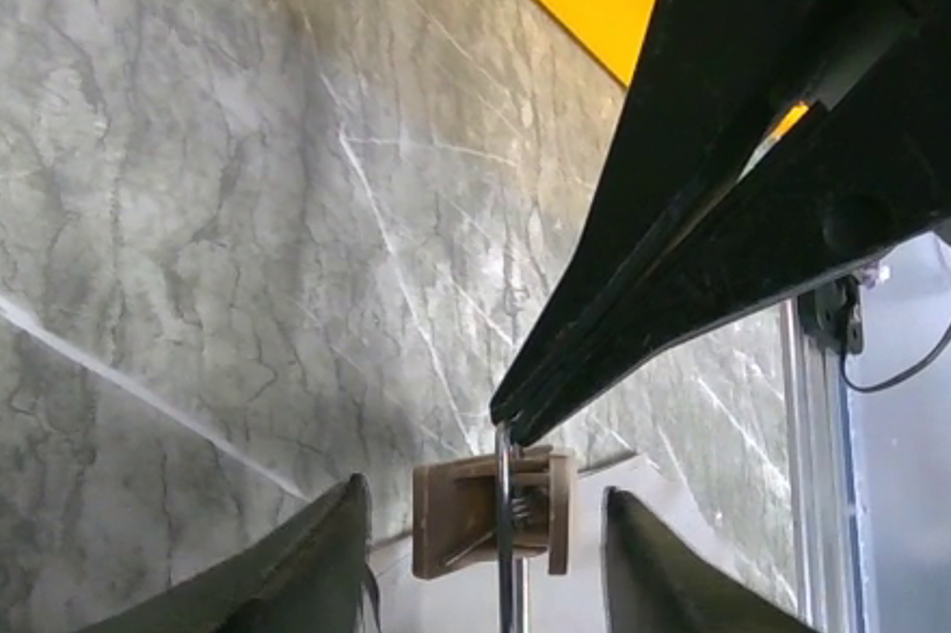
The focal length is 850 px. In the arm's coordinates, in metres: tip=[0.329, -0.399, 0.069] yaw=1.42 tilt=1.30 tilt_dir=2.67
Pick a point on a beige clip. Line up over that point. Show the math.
Beige clip: pixel (457, 491)
Going straight down, the gripper lands at: (484, 505)
Gap right in the image ~ -0.002 m
Gap up in the image ~ 0.003 m
Image right, in the arm's axes = (cos(yaw), sin(yaw)) = (cos(1.42), sin(1.42)) = (0.150, 0.989)
Image up, in the arm's axes = (-sin(yaw), cos(yaw)) = (-0.989, 0.150)
Move = gap right * image right + gap up * image up = -0.002 * (0.150, 0.989) + 0.003 * (-0.989, 0.150) = (-0.003, -0.002) m
Target = tip + move = (0.329, -0.399) + (-0.003, -0.002) = (0.326, -0.401) m
Distance to move = sqrt((-0.003)**2 + (-0.002)**2) = 0.004 m
Lined up already (within 0.02 m)? 0.004 < 0.02, so yes
